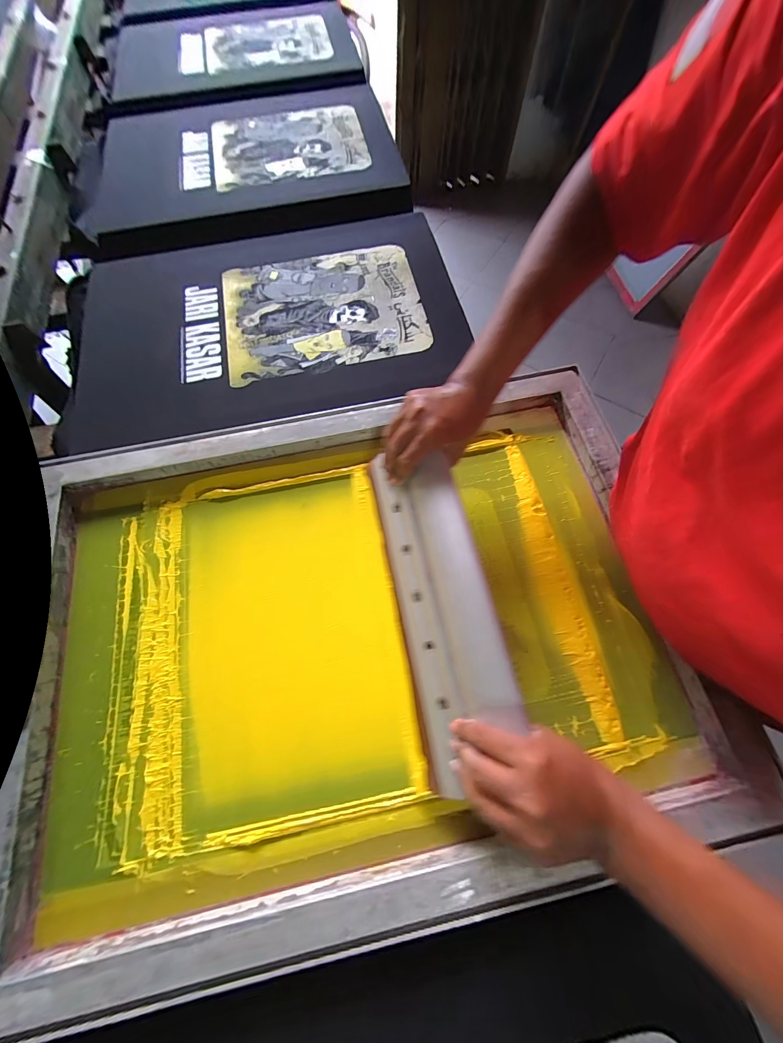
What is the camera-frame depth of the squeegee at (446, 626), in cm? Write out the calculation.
Edges: (380, 454), (451, 801)
True span across the line of sight ≈ 34.9 cm
Span in pixels = √((451 − 380)² + (801 − 454)²) = 354 px
Focal length ≈ 330 px
Depth = focal length × true span ÷ span in pixels = 330 × 34.9 ÷ 354 = 32.5 cm
